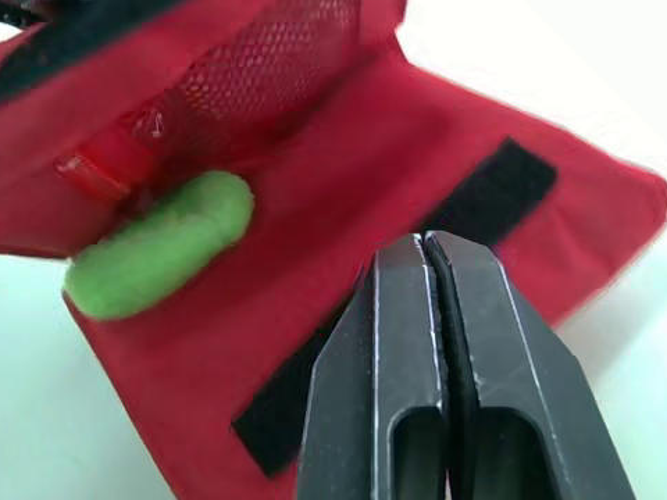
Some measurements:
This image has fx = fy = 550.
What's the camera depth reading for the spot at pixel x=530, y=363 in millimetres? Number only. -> 61
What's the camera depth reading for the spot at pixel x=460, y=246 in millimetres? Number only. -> 79
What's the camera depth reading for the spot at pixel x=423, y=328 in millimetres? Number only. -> 65
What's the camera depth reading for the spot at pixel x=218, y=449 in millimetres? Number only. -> 163
